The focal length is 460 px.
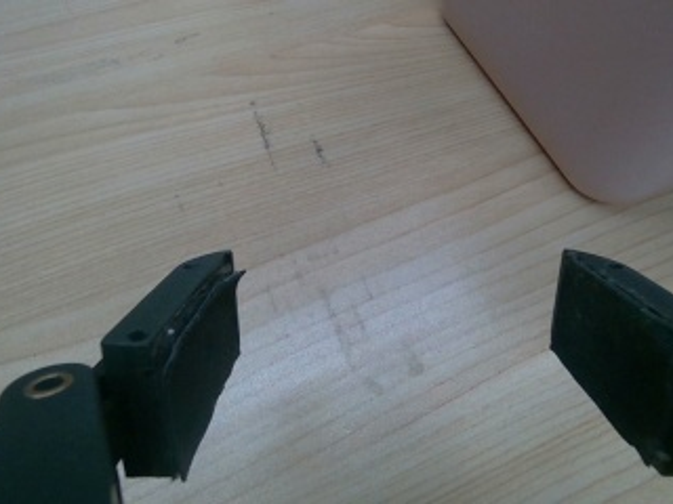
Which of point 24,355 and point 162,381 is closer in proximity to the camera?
point 162,381

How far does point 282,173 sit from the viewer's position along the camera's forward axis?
0.197 metres

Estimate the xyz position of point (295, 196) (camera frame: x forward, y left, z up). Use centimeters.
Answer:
(19.2, 1.7, 2.3)

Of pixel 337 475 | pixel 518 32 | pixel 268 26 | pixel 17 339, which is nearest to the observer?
pixel 337 475

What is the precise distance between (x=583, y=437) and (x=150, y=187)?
19.0 centimetres

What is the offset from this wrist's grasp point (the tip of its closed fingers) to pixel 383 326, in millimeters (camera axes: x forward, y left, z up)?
(55, -5, -20)

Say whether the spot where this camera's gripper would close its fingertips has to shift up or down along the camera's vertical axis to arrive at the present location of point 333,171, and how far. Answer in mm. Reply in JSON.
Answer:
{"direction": "up", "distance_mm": 42}

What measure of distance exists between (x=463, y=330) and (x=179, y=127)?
151 millimetres

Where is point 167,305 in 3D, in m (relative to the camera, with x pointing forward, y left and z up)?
(0.077, 0.028, -0.009)

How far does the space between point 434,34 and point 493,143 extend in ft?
0.238

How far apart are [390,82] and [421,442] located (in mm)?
160

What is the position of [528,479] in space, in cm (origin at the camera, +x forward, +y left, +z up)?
(14.6, -6.3, -7.4)

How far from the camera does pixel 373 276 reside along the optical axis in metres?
0.177

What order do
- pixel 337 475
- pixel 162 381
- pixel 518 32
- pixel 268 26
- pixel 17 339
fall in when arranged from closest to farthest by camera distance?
pixel 162 381
pixel 337 475
pixel 17 339
pixel 518 32
pixel 268 26

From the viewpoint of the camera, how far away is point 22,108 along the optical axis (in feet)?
0.703

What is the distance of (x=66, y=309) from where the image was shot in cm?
17.3

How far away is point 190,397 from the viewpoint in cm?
7.6

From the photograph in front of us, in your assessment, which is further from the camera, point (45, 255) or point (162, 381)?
point (45, 255)

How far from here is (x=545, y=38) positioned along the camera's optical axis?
17.7cm

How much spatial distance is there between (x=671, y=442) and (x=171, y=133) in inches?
8.05

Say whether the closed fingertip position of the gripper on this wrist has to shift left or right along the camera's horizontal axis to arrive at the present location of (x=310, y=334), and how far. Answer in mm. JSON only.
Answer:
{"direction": "left", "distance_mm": 22}

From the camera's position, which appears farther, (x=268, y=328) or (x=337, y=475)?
(x=268, y=328)

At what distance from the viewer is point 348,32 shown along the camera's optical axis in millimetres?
233

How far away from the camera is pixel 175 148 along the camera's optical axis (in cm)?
20.3

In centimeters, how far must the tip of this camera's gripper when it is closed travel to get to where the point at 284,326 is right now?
6.7

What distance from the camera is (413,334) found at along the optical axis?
16.7 centimetres

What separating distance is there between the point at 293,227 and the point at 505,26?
0.126m
